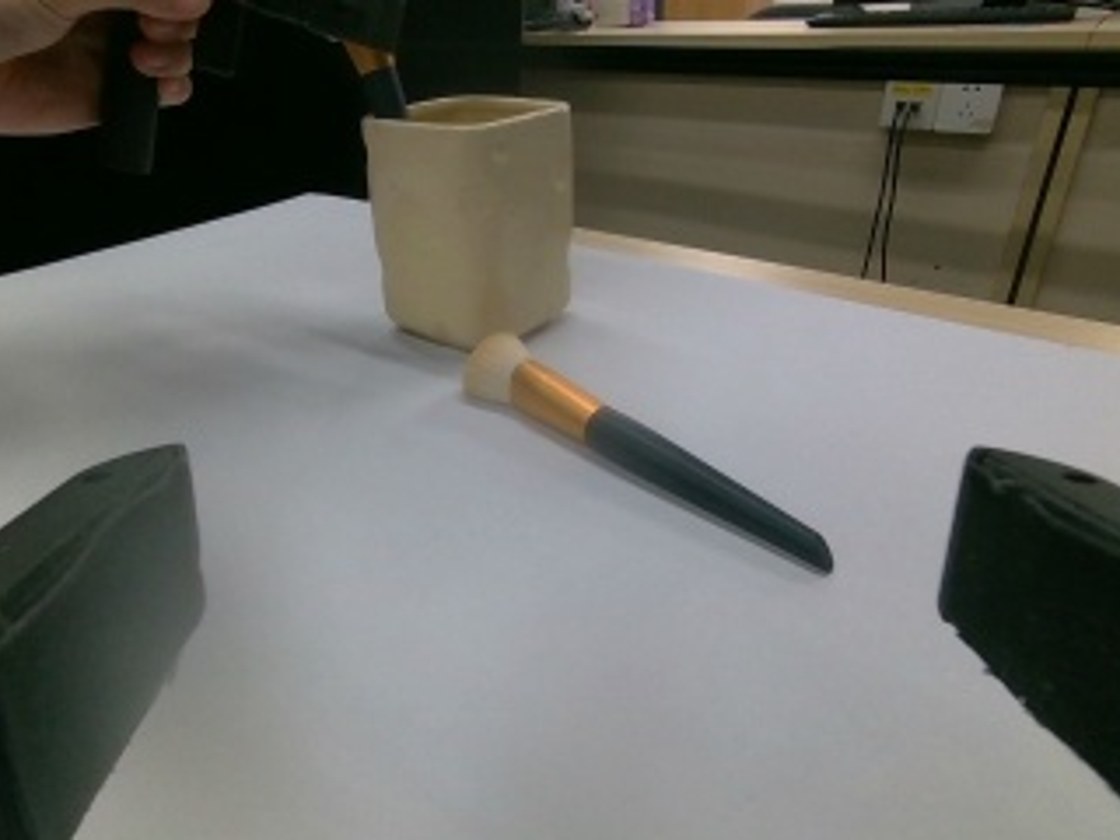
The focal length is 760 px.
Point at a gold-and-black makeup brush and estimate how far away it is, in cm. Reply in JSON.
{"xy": [509, 376], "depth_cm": 31.9}
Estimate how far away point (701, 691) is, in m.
0.194
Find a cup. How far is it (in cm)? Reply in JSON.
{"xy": [467, 162], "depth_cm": 32.5}
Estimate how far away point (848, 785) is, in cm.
16.8
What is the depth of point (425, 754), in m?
0.181
